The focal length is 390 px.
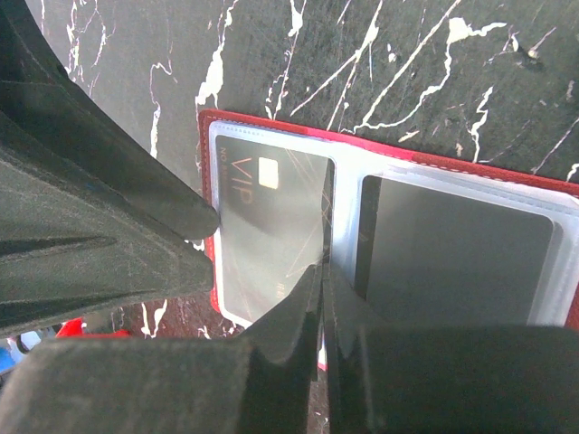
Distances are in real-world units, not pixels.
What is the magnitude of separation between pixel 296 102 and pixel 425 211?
2.56 inches

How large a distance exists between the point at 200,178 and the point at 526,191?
149mm

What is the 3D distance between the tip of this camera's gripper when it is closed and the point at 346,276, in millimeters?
14

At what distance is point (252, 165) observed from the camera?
15.2cm

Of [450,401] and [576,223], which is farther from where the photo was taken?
[576,223]

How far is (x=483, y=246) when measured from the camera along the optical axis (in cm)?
10.0

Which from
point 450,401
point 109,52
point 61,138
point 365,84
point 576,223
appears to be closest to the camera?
point 450,401

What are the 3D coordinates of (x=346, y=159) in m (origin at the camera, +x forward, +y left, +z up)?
(0.128, -0.019, 0.019)

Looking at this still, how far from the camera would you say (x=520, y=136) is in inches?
3.80

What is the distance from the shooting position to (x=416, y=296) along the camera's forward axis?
11.9cm

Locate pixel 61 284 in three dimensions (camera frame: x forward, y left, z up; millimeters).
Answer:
(126, 70, -21)

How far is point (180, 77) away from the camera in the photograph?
18.8cm

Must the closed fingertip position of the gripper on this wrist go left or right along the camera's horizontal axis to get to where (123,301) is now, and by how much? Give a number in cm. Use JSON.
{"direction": "left", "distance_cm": 6.6}

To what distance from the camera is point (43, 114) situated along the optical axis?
0.469 feet

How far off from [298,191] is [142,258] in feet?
0.186

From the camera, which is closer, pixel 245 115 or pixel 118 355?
pixel 118 355

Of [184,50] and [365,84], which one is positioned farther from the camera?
[184,50]

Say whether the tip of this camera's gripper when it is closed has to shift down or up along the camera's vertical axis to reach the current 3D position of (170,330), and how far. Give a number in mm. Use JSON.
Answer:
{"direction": "down", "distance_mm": 56}

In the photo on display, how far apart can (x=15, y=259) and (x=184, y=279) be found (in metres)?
0.046

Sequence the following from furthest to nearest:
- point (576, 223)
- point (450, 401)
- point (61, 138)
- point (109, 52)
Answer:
point (109, 52)
point (61, 138)
point (576, 223)
point (450, 401)

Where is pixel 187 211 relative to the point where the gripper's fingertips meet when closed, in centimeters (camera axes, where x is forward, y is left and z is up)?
(1.9, 5.5, 2.3)

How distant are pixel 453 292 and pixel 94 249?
0.354 feet

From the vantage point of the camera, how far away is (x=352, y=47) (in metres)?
0.123

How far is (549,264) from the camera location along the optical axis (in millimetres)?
91

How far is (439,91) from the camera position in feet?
0.354

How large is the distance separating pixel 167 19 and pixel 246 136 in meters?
0.079

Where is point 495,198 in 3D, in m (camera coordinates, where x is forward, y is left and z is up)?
(0.095, -0.052, 0.005)
